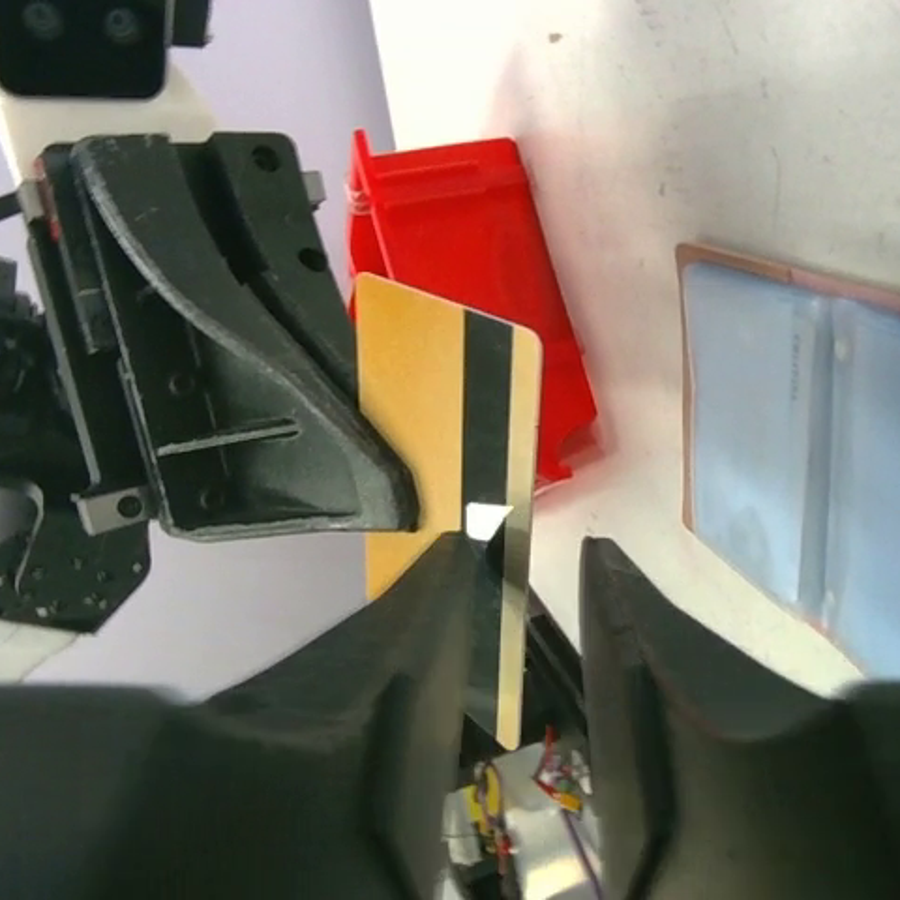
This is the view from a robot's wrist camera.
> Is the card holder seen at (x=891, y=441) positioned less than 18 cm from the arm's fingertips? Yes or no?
Yes
